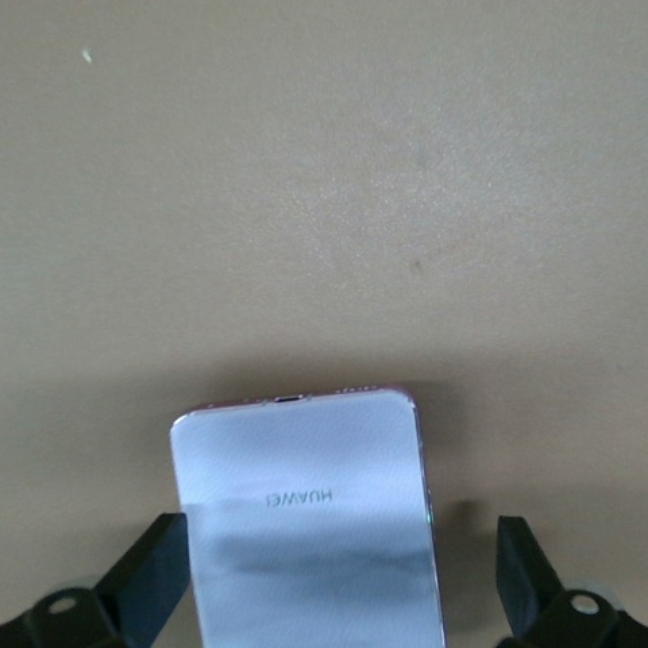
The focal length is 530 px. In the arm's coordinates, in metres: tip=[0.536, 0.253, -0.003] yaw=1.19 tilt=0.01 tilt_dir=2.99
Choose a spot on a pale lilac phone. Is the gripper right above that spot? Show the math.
Pale lilac phone: at (309, 520)
Spot straight below the gripper: (343, 527)
Offset right in the picture ≈ -0.009 m
Offset up in the picture ≈ 0.007 m
Picture right, in the arm's axes = (cos(yaw), sin(yaw)) = (cos(1.19), sin(1.19)) = (0.372, 0.928)
Picture up, in the arm's axes = (-sin(yaw), cos(yaw)) = (-0.928, 0.372)
Move = offset right × picture right + offset up × picture up = -0.009 × (0.372, 0.928) + 0.007 × (-0.928, 0.372) = (-0.010, -0.006) m
Goal = tip + move = (0.536, 0.253) + (-0.010, -0.006) = (0.526, 0.247) m
Length of the move = √((-0.010)² + (-0.006)²) = 0.012 m
Lined up (within 0.02 m)? 0.012 < 0.02, so yes
